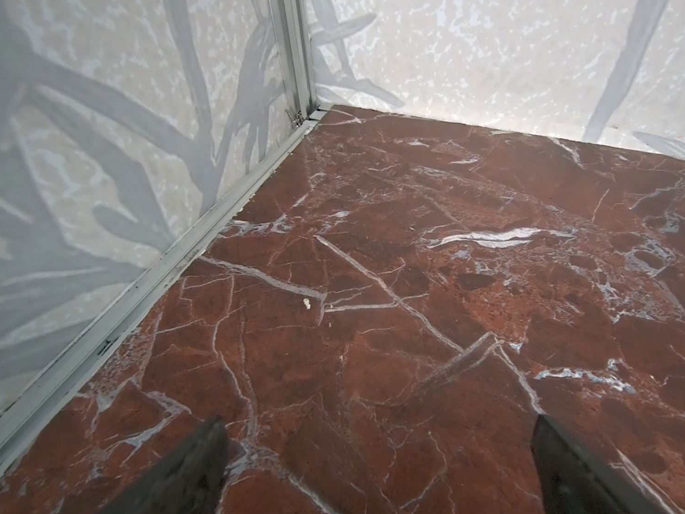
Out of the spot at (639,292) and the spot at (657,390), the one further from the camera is the spot at (639,292).
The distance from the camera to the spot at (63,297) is ten inches.
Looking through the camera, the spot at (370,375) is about seven inches away.
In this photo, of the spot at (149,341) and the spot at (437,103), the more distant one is the spot at (437,103).
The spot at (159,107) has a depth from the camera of twelve inches.
